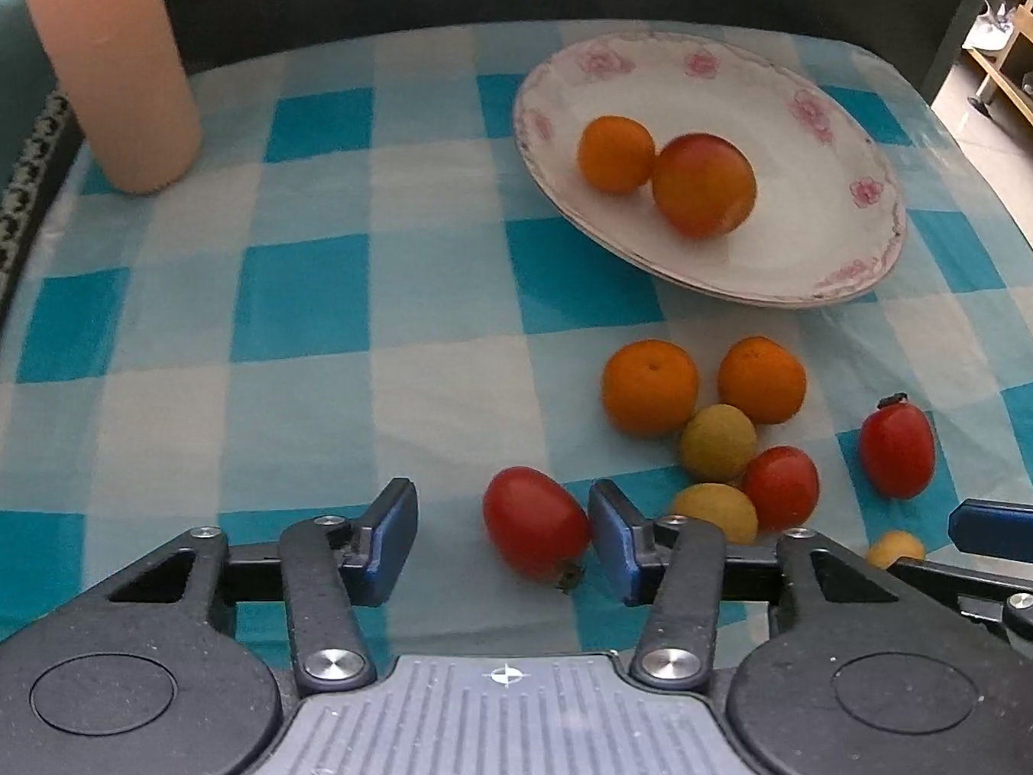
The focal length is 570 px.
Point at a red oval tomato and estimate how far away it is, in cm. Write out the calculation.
Location: (535, 530)
Endpoints: (486, 489), (577, 557)
Apparent span = √((577 − 486)² + (557 − 489)²) = 114 px
True span ≈ 3.0 cm
Distance from the camera = focal length × true span / apparent span = 570 × 3.0 / 114 = 15.0 cm
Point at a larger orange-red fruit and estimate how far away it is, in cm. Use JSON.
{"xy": [704, 184], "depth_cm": 20.1}
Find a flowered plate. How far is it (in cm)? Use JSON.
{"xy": [867, 192], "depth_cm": 22.6}
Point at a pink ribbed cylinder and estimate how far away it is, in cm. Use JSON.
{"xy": [99, 16], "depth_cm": 15.3}
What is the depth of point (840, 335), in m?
0.215
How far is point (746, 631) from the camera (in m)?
0.158
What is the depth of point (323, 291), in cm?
21.6
